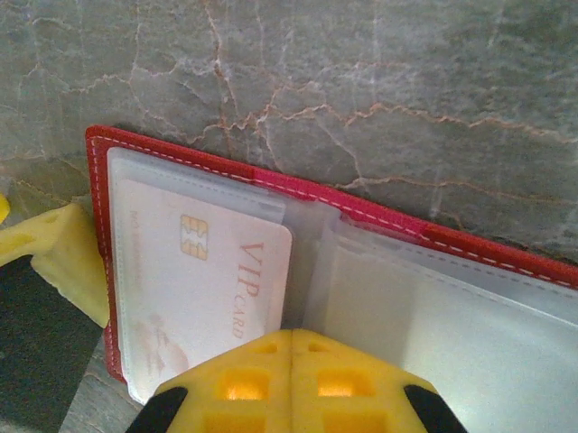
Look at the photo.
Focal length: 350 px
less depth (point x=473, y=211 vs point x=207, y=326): Point x=473, y=211
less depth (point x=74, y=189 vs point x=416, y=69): Point x=416, y=69
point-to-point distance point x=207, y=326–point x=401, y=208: 7 centimeters
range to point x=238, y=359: 7 centimeters
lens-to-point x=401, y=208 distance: 8 centimeters
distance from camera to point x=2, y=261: 9 centimeters
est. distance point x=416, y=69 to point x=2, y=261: 11 centimeters
